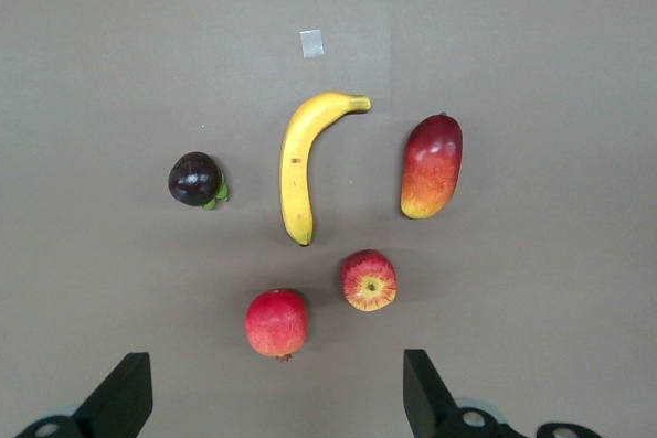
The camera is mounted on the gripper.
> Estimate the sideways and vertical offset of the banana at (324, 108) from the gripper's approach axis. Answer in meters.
0.029 right, 0.135 up
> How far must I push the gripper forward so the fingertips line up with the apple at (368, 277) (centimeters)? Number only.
31.5
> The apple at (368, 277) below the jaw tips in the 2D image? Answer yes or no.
No.
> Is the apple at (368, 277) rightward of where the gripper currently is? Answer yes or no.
Yes.
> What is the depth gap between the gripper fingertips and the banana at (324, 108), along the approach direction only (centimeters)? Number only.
32.8
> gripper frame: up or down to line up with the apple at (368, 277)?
down
